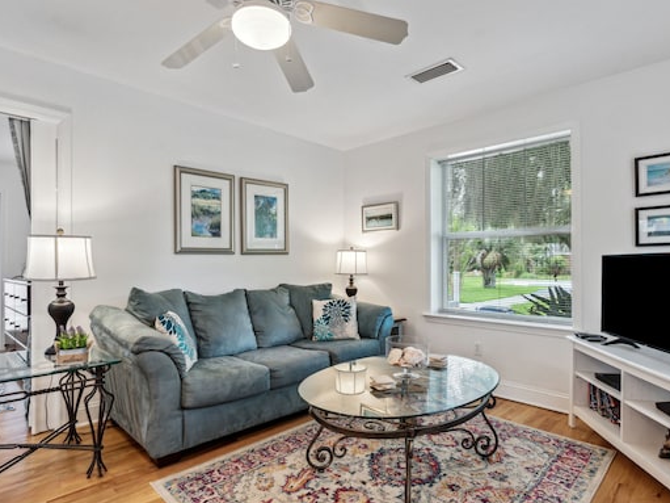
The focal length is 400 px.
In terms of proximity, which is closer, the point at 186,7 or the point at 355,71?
the point at 186,7

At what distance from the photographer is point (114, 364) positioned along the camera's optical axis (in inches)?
95.5

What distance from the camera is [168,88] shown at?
3156 millimetres

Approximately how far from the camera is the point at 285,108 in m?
3.60

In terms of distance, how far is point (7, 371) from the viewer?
6.57ft

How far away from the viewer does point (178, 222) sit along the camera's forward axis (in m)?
3.38

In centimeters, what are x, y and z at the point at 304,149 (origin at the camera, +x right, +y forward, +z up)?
(-34, 447, 112)

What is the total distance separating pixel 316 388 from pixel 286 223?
234 centimetres

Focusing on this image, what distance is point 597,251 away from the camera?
3016 millimetres

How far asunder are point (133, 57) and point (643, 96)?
3.45m

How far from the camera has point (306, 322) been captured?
3.73 m

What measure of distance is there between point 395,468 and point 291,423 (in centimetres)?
94

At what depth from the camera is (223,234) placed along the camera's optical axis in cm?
369

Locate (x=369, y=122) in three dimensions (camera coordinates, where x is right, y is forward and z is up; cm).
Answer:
(33, 395, 124)

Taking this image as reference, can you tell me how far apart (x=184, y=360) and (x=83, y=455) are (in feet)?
2.80

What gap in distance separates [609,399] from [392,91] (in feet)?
8.61

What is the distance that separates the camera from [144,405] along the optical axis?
2271 millimetres

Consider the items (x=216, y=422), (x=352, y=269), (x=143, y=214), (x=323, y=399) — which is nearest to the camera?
(x=323, y=399)

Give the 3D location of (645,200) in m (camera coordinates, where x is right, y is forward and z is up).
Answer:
(2.11, 2.81, 0.35)

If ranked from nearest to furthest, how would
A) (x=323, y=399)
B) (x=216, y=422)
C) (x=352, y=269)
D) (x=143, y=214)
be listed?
(x=323, y=399) → (x=216, y=422) → (x=143, y=214) → (x=352, y=269)

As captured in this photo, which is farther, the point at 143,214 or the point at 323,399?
the point at 143,214

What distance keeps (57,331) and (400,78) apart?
9.72 feet

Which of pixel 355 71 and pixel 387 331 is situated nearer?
pixel 355 71
